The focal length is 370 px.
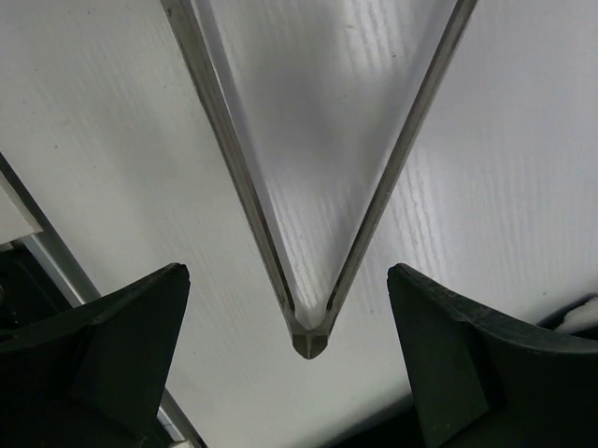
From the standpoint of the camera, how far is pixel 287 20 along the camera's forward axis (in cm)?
15.8

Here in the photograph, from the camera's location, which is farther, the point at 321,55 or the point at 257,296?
the point at 257,296

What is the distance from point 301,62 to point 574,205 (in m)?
0.161

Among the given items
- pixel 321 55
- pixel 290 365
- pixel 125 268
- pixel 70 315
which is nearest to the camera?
pixel 70 315

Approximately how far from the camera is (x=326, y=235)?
207 millimetres

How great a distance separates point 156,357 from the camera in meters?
0.118

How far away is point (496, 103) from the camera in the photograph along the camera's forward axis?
171mm

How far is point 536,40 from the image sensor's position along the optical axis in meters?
0.158

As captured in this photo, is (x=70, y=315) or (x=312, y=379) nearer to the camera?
(x=70, y=315)

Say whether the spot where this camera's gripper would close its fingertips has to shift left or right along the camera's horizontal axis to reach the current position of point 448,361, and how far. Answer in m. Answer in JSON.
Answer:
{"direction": "right", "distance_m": 0.042}

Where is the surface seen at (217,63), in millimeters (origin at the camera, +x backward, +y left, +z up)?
(-167, 39, 76)

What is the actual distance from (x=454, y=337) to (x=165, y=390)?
0.255m

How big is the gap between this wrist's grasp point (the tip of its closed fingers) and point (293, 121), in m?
0.075

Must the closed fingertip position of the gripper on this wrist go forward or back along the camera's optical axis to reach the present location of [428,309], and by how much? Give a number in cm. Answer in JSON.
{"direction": "back", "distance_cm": 4.5}

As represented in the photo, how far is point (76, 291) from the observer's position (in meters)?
0.232

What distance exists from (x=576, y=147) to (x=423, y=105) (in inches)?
3.17

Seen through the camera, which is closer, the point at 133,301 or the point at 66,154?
the point at 133,301

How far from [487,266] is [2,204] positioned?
0.903 ft

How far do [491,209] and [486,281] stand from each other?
0.156 ft

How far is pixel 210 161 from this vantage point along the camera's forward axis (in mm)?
189

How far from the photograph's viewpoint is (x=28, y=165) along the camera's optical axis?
0.194 m

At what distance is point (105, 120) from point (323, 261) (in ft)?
0.451

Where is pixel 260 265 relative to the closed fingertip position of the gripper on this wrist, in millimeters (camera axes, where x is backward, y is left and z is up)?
(-68, 19, -5)

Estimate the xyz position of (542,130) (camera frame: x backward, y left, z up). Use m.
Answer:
(-0.175, -0.117, 0.048)

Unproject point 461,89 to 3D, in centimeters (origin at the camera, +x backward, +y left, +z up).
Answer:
(-16.8, -7.4, 6.5)

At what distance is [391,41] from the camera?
16.0 centimetres

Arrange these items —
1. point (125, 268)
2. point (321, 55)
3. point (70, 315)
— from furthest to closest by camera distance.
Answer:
1. point (125, 268)
2. point (321, 55)
3. point (70, 315)
